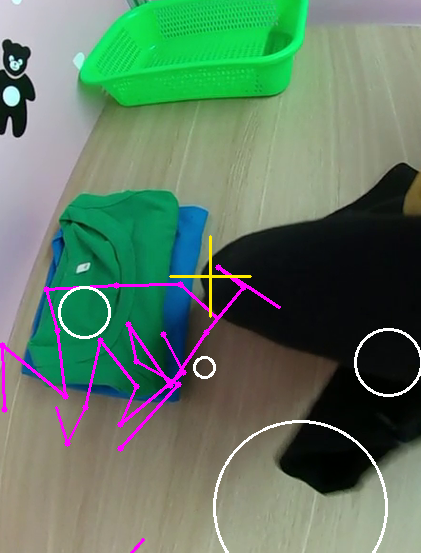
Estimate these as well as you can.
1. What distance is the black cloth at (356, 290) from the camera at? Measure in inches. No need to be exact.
~3 inches
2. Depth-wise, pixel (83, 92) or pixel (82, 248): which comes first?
pixel (82, 248)
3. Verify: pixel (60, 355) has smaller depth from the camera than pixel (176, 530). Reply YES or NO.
NO
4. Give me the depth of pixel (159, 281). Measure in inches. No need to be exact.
~17 inches
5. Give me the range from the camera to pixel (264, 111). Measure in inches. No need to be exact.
~22 inches
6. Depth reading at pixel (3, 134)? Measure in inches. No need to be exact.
~19 inches
